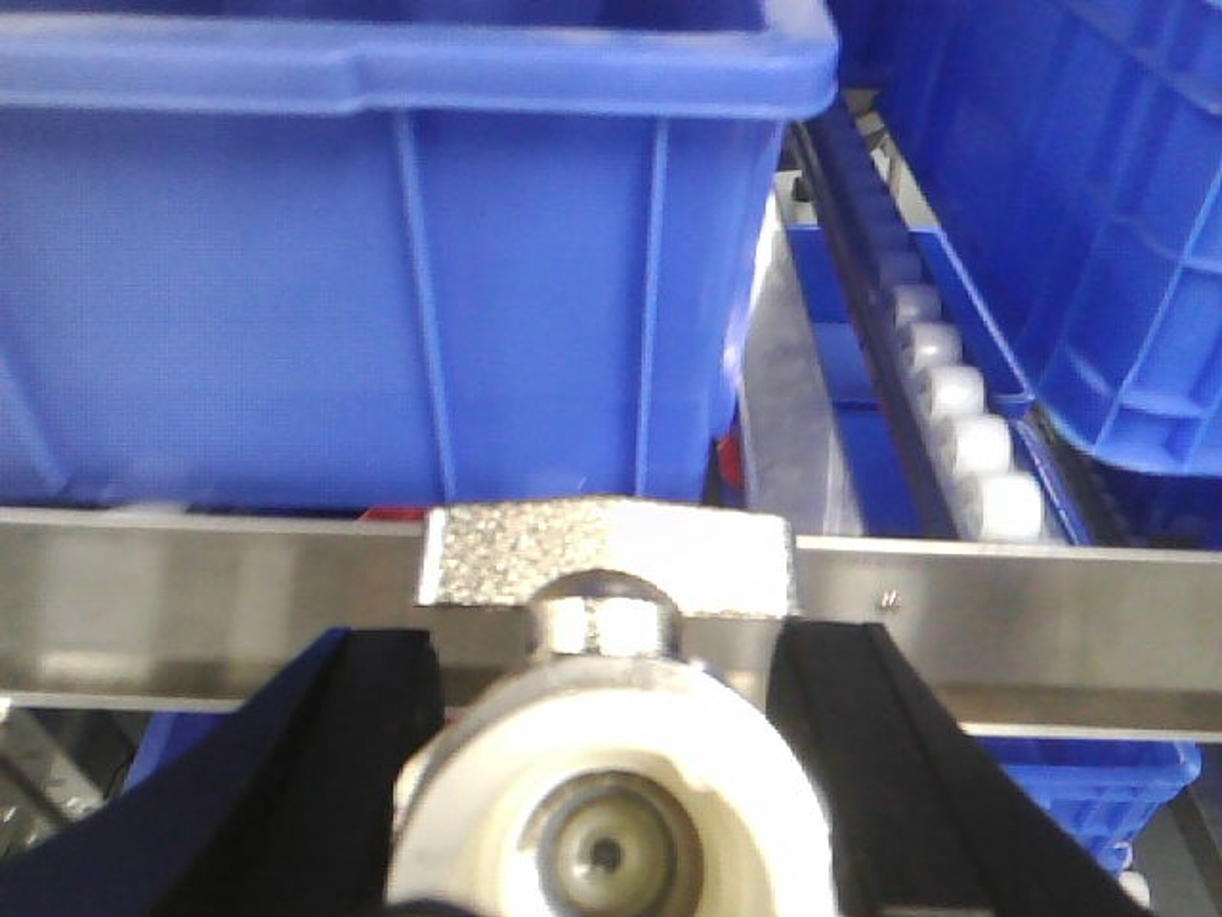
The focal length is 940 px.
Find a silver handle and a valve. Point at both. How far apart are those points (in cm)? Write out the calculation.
Silver handle: pixel (606, 558), depth: about 10.0 cm
Valve: pixel (611, 795), depth: about 9.4 cm
Offset across the image: about 2.2 cm
Depth offset = 10.0 - 9.4 = 0.6 cm
Straight-line distance = sqrt(offset across the image^2 + depth offset^2) = sqrt(2.2^2 + 0.6^2) = 2.3 cm
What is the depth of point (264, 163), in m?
0.258
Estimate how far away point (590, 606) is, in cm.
10.0
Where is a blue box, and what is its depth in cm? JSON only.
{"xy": [382, 249], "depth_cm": 27.6}
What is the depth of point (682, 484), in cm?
33.7
